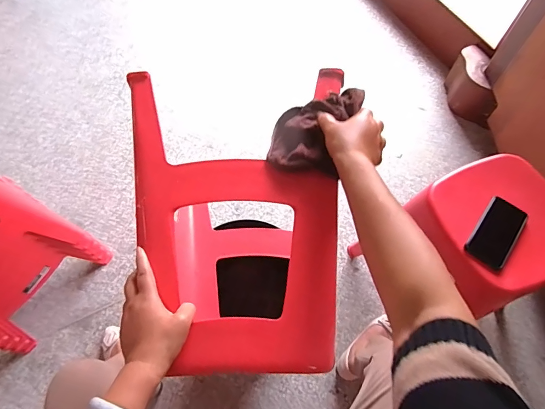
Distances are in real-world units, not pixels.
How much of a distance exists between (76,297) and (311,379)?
77.5 cm

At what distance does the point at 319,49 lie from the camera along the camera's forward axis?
1727 millimetres

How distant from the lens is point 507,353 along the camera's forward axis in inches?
40.30

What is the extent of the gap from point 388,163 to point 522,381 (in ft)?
2.542

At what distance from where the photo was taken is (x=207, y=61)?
1690 mm

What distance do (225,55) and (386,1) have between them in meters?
0.953

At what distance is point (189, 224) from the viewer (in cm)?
83.3

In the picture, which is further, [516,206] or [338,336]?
[338,336]

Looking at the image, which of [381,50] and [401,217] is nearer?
[401,217]

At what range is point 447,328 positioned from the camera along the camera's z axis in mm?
298

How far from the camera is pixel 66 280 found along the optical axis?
3.767 ft

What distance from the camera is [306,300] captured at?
19.27 inches

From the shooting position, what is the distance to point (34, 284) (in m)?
0.947

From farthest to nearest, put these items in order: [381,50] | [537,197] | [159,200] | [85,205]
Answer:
[381,50] > [85,205] > [537,197] > [159,200]

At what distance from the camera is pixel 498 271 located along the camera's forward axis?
0.713 m

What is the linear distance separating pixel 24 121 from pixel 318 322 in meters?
1.512

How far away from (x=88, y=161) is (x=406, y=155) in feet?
4.001

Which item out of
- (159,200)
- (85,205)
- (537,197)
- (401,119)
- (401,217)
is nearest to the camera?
(401,217)

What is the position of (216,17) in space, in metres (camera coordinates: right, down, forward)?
(-0.284, -0.955, 1.800)

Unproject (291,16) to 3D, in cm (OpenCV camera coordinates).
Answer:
(10.1, -97.3, 182.2)

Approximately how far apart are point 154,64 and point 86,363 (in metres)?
1.373

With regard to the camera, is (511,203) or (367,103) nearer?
(511,203)

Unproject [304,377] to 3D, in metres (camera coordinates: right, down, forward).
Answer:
(0.091, 0.499, 1.018)
